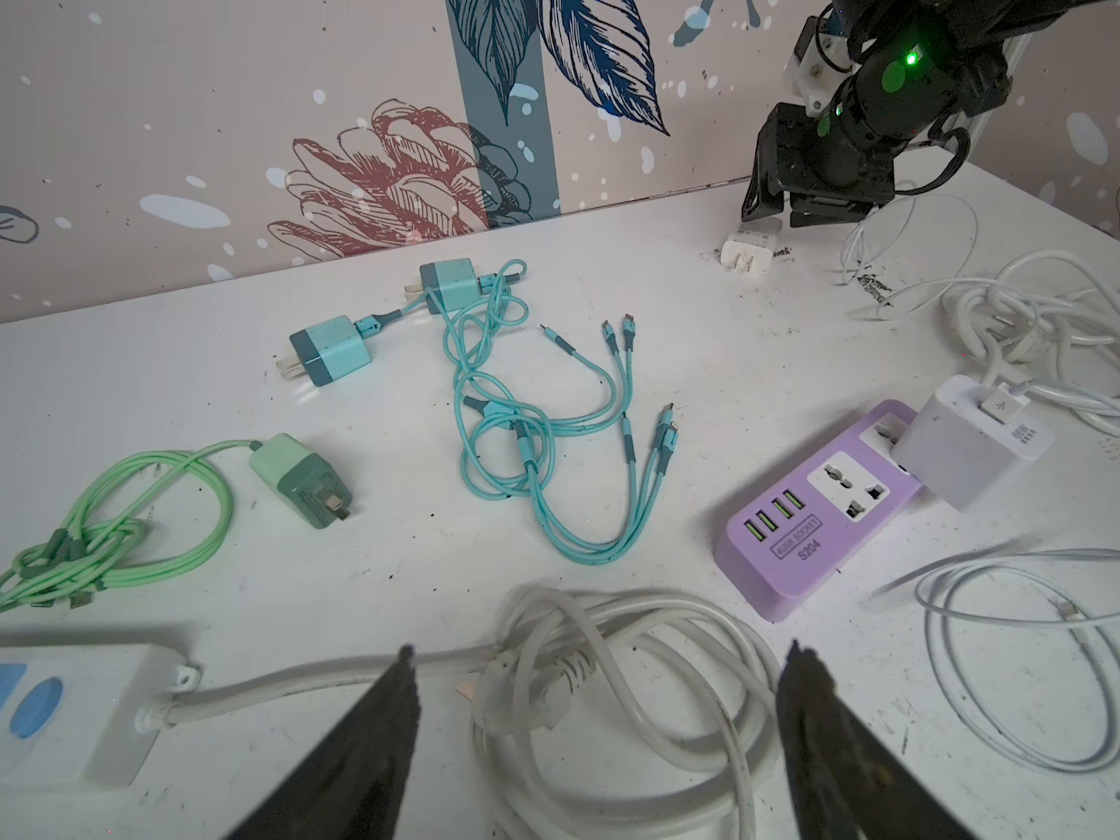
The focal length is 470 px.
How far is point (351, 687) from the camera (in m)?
0.235
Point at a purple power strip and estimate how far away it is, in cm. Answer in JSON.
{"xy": [826, 509], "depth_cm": 26.0}
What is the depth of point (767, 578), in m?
0.237
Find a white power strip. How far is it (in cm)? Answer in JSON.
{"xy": [33, 713], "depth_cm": 20.4}
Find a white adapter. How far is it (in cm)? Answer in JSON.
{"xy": [970, 451], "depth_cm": 23.9}
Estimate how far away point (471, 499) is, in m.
0.302
